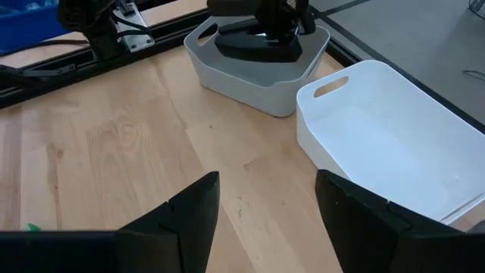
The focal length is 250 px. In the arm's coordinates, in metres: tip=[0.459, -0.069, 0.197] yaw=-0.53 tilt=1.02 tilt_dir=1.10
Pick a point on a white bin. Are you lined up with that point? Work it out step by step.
White bin: at (394, 144)
Going straight down, the gripper lands at: (268, 264)
Error right in the image ≈ 0.183 m
Error up in the image ≈ 0.148 m
Image right, in the arm's axes = (cos(yaw), sin(yaw)) = (cos(-0.53), sin(-0.53)) = (0.863, -0.506)
Image up, in the arm's axes = (-sin(yaw), cos(yaw)) = (0.506, 0.863)
Move = error right × image right + error up × image up = 0.183 × (0.863, -0.506) + 0.148 × (0.506, 0.863) = (0.233, 0.035) m
New position = tip + move = (0.459, -0.069) + (0.233, 0.035) = (0.692, -0.034) m
Distance to move = √(0.233² + 0.035²) = 0.236 m
Lined up (within 0.02 m)? 0.236 ≥ 0.02, so no
